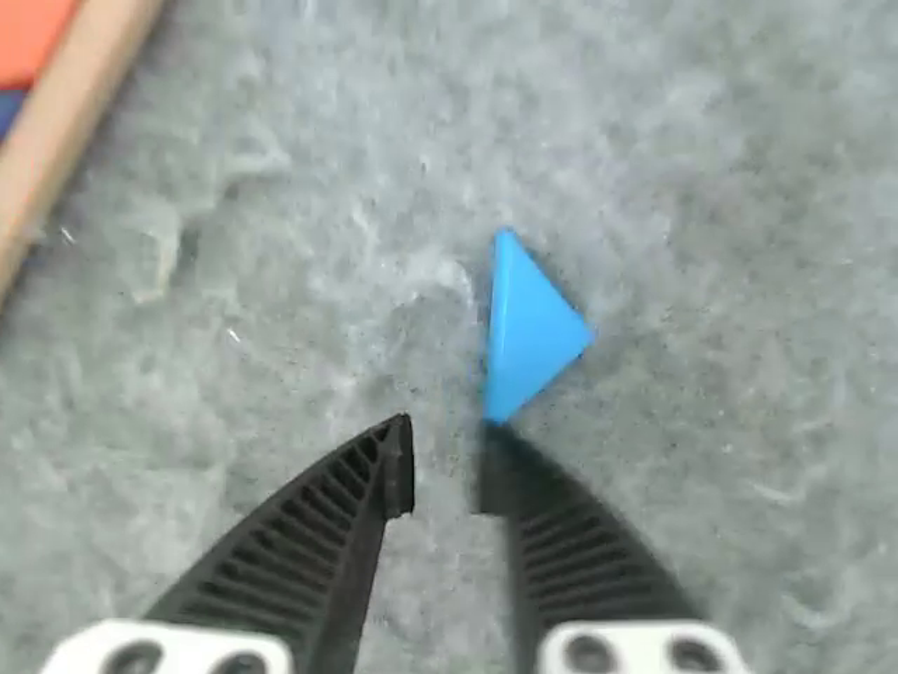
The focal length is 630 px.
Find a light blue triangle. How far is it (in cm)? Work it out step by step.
Pixel: (538, 336)
Endpoints: (489, 325), (591, 331)
Span in the image = √((591 − 489)² + (331 − 325)²) = 102 px
True span ≈ 2.5 cm
Distance = focal length × true span / span in the image = 630 × 2.5 / 102 = 15.4 cm
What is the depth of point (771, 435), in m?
0.169
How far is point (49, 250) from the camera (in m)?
0.141
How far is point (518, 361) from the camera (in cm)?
15.0
